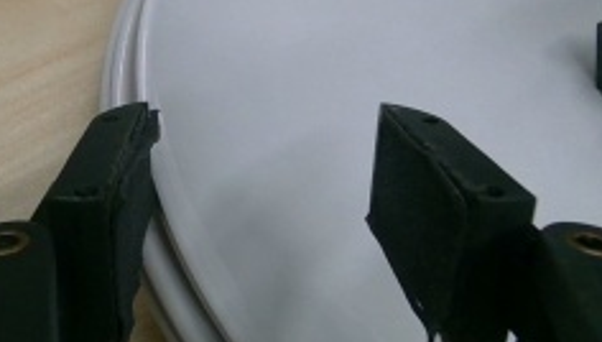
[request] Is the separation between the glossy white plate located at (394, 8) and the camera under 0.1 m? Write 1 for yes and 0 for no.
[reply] 0
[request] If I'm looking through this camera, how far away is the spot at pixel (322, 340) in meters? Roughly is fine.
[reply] ~0.11 m.
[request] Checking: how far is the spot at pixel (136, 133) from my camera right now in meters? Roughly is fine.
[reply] ~0.09 m.
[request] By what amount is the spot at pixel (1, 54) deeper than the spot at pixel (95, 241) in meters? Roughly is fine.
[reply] ~0.07 m.
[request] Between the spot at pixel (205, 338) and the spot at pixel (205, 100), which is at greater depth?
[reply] The spot at pixel (205, 100).
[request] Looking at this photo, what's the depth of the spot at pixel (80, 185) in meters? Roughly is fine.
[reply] ~0.07 m.
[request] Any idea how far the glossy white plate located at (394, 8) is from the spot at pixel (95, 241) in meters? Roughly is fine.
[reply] ~0.15 m.
